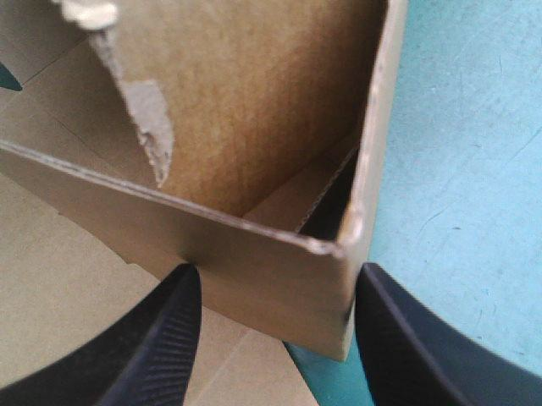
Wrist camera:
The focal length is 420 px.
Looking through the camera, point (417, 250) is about 23.9 cm away.
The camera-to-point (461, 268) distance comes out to 23.2 cm.
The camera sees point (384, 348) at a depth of 9.4 cm.
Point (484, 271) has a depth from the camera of 23.0 cm.
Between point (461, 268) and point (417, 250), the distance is 2.4 cm.
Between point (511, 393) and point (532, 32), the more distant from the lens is point (532, 32).
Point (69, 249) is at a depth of 27.3 cm.
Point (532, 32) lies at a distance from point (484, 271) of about 17.0 cm.
